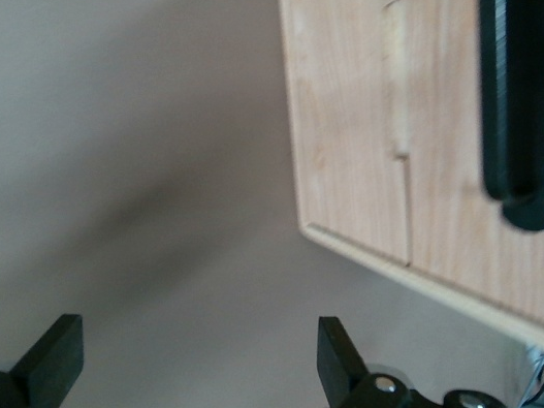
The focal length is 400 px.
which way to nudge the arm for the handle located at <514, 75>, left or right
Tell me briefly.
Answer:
Right, that's it.
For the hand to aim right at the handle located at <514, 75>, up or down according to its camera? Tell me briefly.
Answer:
Up.
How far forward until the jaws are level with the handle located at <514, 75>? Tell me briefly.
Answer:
7.3 cm forward.
